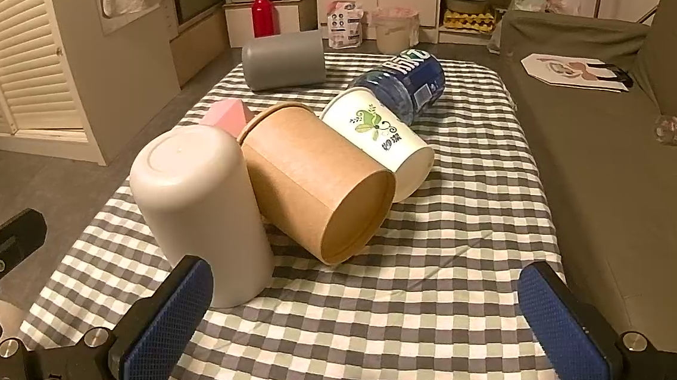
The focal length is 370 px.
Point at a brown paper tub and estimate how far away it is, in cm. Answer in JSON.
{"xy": [319, 188], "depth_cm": 20.3}
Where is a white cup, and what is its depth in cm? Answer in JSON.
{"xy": [355, 113], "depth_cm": 28.3}
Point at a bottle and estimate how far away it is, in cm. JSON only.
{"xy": [405, 83], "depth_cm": 33.6}
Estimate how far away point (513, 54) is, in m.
1.10
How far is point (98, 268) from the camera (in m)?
0.22
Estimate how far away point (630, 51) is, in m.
1.00
